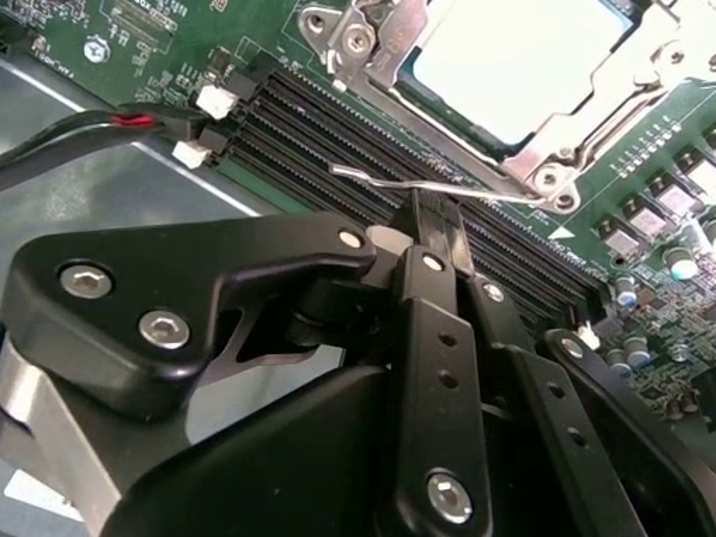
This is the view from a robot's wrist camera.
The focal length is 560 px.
If I'm looking through this camera, how far away is the silver cpu cover at (x=370, y=37) (cm)? Return JSON. Answer: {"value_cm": 14.9}
depth of the spot at (x=414, y=484)
In cm, please. Return JSON. Answer: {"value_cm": 6.5}
Depth estimate for the spot at (x=365, y=383), please. In cm, please. Return JSON. Answer: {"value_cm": 8.6}
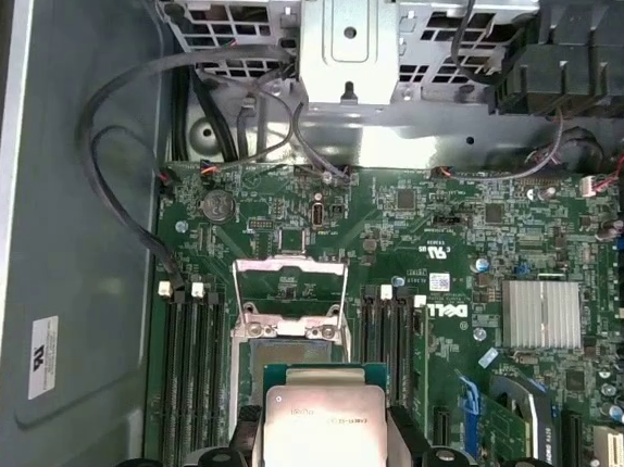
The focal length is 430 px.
If I'm looking through this camera, how far away is the spot at (x=270, y=108) (cm)? Return JSON. Answer: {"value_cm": 30.6}
depth of the small flat square silver-tan cpu at (x=320, y=431)
In cm, please. Return JSON. Answer: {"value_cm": 14.2}
Depth estimate for the spot at (x=154, y=151), please. In cm, please. Return JSON. Answer: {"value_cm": 27.8}
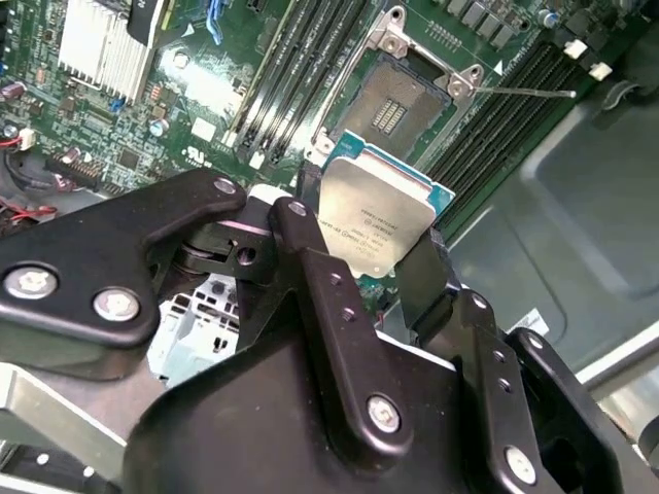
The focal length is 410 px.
If I'm looking through this camera, how far away is the small flat square silver-tan cpu at (x=376, y=220) (cm)? Return JSON. Answer: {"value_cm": 14.8}
depth of the spot at (x=591, y=35)
In cm, please. Return JSON. Answer: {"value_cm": 21.5}
Depth estimate for the spot at (x=50, y=89), please. In cm, please. Return JSON. Answer: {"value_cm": 24.5}
